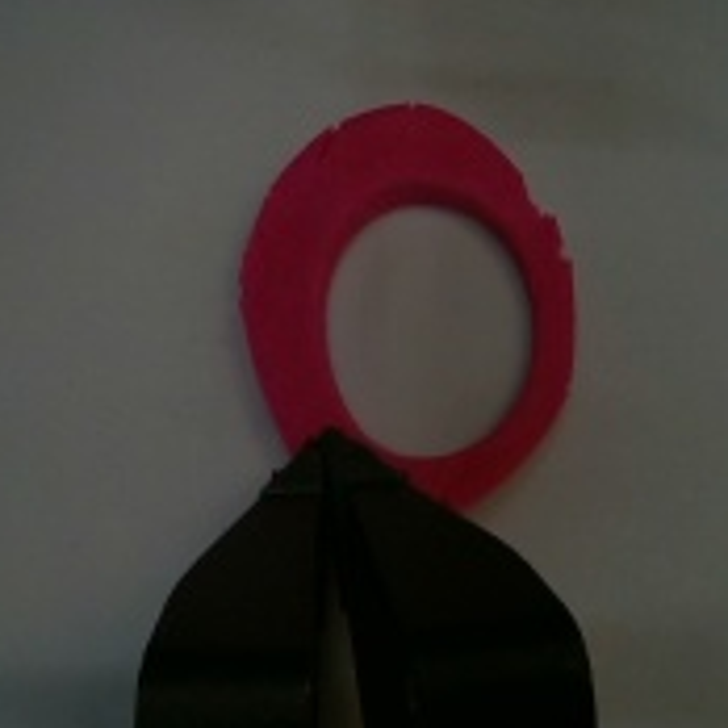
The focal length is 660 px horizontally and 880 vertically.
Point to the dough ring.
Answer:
[286, 274]

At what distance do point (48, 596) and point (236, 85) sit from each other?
107mm

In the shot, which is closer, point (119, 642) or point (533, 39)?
point (119, 642)

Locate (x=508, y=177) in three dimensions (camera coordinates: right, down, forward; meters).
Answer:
(0.036, -0.035, 0.171)

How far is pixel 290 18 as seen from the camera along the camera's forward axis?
18.2 centimetres

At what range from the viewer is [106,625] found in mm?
130

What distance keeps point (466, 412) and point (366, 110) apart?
0.063 meters

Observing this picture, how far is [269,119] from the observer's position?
0.172 metres

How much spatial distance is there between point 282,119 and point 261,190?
0.017 metres

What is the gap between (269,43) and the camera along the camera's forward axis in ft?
0.586

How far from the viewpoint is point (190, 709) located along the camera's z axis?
0.069 meters

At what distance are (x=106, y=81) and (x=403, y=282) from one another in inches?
3.48

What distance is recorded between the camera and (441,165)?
16.8 centimetres

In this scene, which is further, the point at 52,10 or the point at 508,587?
the point at 52,10

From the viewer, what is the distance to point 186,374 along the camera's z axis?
0.148m

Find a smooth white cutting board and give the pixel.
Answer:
(60,340)

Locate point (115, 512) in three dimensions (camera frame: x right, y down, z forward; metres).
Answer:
(-0.054, 0.024, 0.137)

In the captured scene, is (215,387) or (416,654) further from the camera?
(215,387)

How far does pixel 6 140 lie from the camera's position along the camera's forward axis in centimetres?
15.9
